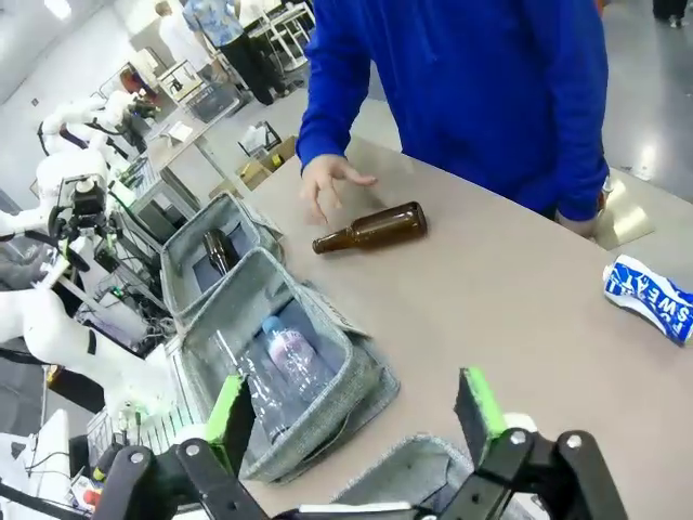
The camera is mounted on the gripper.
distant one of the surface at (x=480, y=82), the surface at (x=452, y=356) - The surface at (x=480, y=82).
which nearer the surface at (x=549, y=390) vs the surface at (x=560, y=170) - The surface at (x=549, y=390).
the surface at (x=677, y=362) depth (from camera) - 305mm.
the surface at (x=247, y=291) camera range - 625mm.
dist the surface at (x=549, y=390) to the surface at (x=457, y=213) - 318mm.
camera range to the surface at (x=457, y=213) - 599mm.
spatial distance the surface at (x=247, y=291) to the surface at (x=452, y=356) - 342mm.
